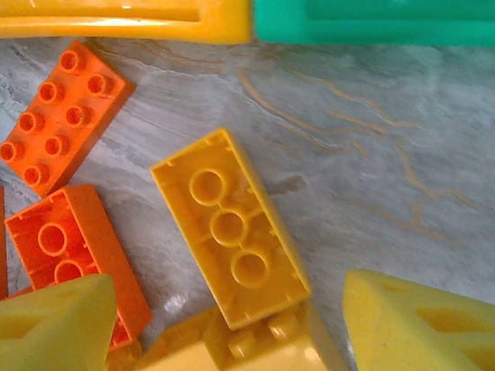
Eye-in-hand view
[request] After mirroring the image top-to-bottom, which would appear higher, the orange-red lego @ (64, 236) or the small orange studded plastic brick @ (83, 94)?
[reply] The orange-red lego
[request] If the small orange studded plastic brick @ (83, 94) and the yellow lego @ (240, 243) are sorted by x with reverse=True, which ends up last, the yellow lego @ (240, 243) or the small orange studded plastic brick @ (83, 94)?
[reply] The small orange studded plastic brick
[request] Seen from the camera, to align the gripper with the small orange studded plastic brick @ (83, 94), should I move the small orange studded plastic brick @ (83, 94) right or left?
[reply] Right
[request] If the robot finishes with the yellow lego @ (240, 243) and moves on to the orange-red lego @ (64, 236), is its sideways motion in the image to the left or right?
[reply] Left
